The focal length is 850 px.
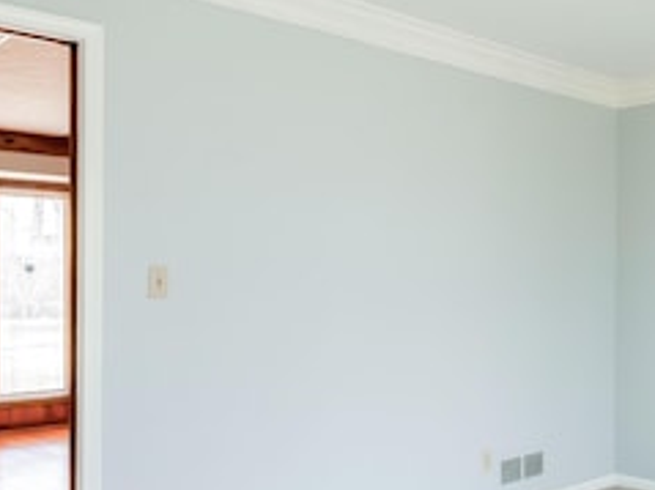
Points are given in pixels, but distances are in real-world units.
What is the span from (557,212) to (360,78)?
151cm

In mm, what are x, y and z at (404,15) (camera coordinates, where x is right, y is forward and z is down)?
(371, 3983, -1060)

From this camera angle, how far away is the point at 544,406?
4.64 metres

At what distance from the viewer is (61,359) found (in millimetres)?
8639

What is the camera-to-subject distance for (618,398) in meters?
4.97

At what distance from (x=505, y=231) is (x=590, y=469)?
62.4 inches

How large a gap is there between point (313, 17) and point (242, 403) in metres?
1.65

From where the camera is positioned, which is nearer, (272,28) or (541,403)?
(272,28)

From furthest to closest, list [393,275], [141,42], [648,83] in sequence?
1. [648,83]
2. [393,275]
3. [141,42]

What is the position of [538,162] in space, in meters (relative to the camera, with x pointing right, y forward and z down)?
(1.18, 4.66, -0.46)

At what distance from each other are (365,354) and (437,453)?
2.27 feet

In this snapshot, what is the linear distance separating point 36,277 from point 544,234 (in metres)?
5.38

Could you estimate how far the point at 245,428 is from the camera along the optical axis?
3.57 m

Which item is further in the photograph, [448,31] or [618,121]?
[618,121]

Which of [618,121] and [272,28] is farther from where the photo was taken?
[618,121]

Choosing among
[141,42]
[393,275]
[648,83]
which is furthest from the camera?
[648,83]

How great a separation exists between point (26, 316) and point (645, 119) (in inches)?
233

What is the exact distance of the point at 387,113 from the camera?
4041 mm

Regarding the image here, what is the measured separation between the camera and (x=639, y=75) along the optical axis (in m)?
4.77

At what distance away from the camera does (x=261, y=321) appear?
3.62 metres

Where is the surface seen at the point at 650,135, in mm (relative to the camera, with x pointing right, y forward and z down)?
(1916, 4815, -660)

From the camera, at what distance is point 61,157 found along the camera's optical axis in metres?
8.21

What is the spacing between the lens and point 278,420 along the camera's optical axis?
366cm
